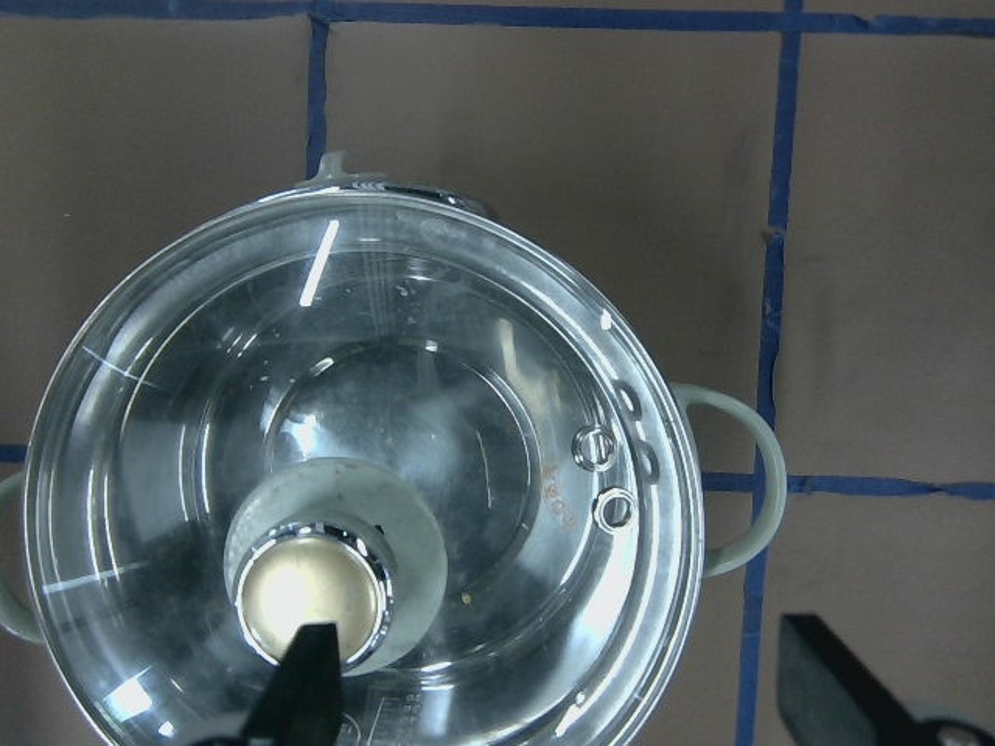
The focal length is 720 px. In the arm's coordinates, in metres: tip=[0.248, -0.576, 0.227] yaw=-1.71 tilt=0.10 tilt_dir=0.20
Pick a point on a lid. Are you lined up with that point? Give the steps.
Lid: at (353, 411)
Where the gripper would land: (540, 492)
Offset right in the image ≈ -0.084 m
Offset up in the image ≈ 0.039 m
Image right, in the arm's axes = (cos(yaw), sin(yaw)) = (cos(-1.71), sin(-1.71)) = (-0.139, -0.990)
Image up, in the arm's axes = (-sin(yaw), cos(yaw)) = (0.990, -0.139)
Move = offset right * image right + offset up * image up = -0.084 * (-0.139, -0.990) + 0.039 * (0.990, -0.139) = (0.050, 0.078) m
Goal = tip + move = (0.248, -0.576) + (0.050, 0.078) = (0.298, -0.498) m
Distance to move = sqrt(0.050^2 + 0.078^2) = 0.093 m
Lined up (within 0.02 m)? 0.093 >= 0.02, so no
